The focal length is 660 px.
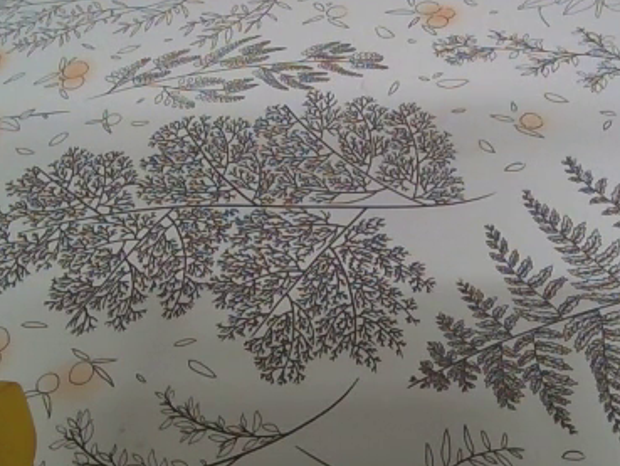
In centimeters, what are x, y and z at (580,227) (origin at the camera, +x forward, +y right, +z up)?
(19.0, 8.0, 0.2)

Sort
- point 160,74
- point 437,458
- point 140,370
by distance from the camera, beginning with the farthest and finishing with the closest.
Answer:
1. point 160,74
2. point 140,370
3. point 437,458

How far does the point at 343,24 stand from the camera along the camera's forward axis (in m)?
0.257

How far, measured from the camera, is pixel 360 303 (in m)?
0.186

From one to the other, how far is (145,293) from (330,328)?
2.21 inches

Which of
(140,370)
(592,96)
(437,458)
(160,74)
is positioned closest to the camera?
(437,458)

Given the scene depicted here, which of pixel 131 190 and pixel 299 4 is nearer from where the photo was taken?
pixel 131 190

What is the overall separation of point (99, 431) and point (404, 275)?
90mm

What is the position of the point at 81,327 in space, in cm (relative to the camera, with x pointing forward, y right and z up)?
(19.3, -6.5, -2.6)

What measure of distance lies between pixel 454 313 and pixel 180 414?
0.077 meters

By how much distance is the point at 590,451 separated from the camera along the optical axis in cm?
15.6

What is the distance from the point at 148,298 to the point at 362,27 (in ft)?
0.442

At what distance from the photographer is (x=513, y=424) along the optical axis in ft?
0.532

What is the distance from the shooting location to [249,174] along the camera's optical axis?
0.715 feet

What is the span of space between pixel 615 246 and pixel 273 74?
5.29 inches

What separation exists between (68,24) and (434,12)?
156 mm

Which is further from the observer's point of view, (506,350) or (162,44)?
(162,44)

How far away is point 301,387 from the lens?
174mm

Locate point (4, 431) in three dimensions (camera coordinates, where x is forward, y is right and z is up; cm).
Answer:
(9.4, -4.1, -2.7)

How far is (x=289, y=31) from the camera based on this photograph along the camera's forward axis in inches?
10.17

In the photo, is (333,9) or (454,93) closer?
(454,93)

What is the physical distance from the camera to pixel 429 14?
0.835 ft

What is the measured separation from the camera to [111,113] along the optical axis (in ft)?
0.797
